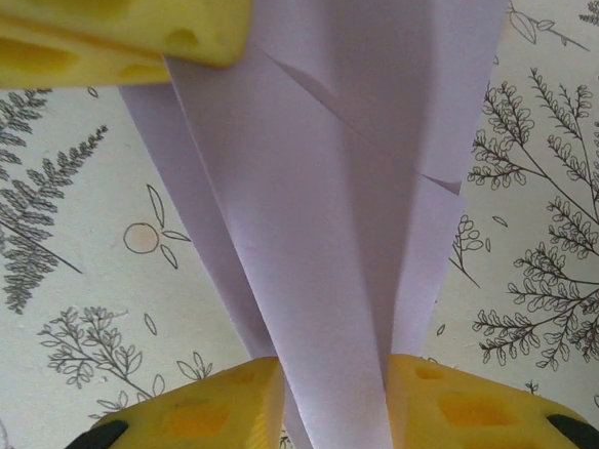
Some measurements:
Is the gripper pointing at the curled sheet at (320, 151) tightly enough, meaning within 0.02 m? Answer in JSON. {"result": false}
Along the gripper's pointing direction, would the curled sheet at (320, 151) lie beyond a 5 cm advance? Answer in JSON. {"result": false}
